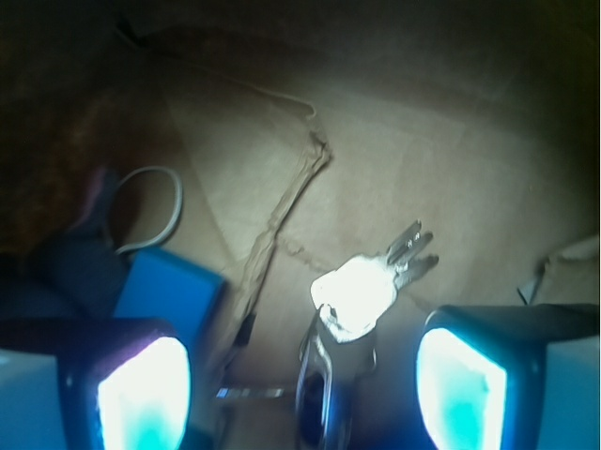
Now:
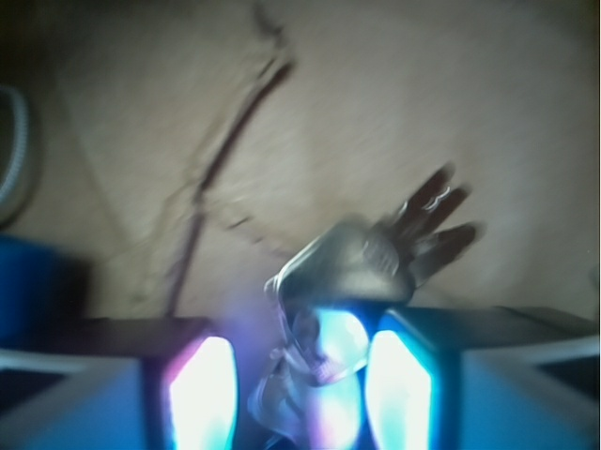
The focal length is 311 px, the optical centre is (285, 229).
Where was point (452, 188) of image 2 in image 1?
[421, 235]
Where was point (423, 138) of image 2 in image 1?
[407, 204]
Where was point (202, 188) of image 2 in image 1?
[277, 231]
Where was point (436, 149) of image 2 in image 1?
[414, 211]
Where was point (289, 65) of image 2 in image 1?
[329, 160]
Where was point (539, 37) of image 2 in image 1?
[487, 139]
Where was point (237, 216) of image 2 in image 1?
[295, 247]
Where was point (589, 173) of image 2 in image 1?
[517, 226]
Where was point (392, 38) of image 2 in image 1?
[390, 144]
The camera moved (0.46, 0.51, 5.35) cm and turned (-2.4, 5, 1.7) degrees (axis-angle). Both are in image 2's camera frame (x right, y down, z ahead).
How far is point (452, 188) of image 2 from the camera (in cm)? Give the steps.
Match in image 1: (421, 235)
Lens distortion: small
Without the rotation = (421, 235) rotated by (2.4, -5, -1.7) degrees = (390, 218)
Disparity in x = 390 - 452 = -62 px
Pixels from centre = 390 - 285 = 105 px
Depth = (focal length · move right - pixels from centre · move ahead) / disparity = (311 · 0.46 - 105 · 5.35) / (-62) = (143.06 - 561.75) / (-62) = -418.69 / (-62) = 6.8 cm
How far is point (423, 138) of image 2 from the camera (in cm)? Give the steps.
Match in image 1: (407, 204)
Lens distortion: small
Without the rotation = (407, 204) rotated by (2.4, -5, -1.7) degrees = (376, 189)
Disparity in y = 189 - 138 = 51 px
Pixels from centre = 189 - 229 = -40 px
Depth = (focal length · move down - pixels from centre · move ahead) / disparity = (311 · 0.51 - (-40) · 5.35) / 51 = (158.61 - (-214)) / 51 = 372.61 / 51 = 7.3 cm
